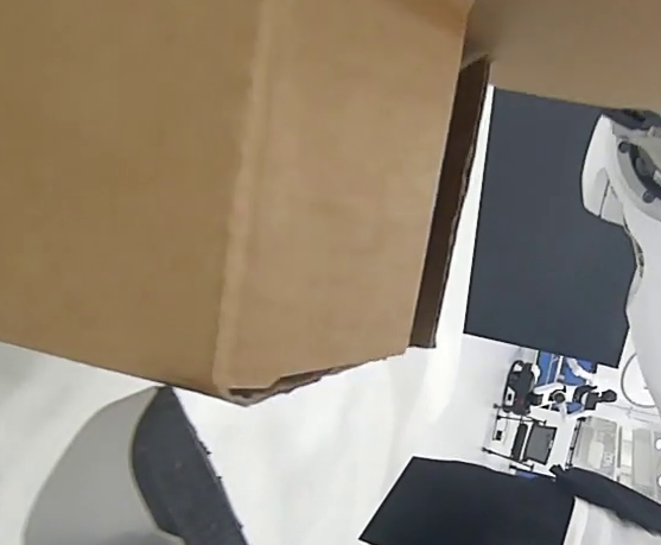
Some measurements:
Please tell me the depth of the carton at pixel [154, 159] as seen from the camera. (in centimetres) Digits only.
10.6
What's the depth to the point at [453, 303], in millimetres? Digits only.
563
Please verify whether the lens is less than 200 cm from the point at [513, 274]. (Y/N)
Y.
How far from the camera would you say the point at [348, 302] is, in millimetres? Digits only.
125
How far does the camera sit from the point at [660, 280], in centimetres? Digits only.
30.5
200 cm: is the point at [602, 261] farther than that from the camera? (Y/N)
N.
